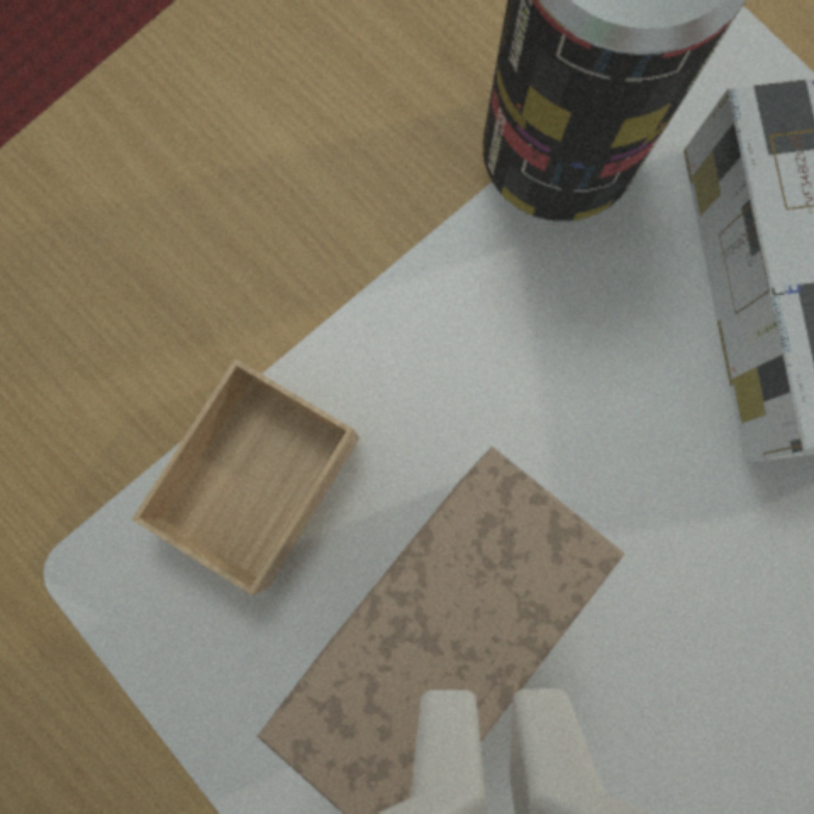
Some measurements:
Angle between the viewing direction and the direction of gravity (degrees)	9
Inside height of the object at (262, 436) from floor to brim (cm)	2.6
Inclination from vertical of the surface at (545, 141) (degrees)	0
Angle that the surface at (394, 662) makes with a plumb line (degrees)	90
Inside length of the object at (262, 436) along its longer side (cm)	6.5
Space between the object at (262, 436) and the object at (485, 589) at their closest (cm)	3.1
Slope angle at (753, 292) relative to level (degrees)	90
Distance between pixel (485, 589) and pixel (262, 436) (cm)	15.5
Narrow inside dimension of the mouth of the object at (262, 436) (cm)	4.8
